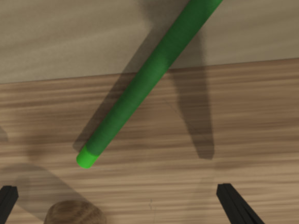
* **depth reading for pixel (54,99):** 11 cm
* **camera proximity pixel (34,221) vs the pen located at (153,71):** the pen located at (153,71)
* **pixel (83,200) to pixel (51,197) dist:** 2 cm
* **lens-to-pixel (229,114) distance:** 12 cm
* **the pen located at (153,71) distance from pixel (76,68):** 3 cm
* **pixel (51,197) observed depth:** 15 cm
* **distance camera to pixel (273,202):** 15 cm
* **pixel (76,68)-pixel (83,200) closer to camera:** pixel (76,68)
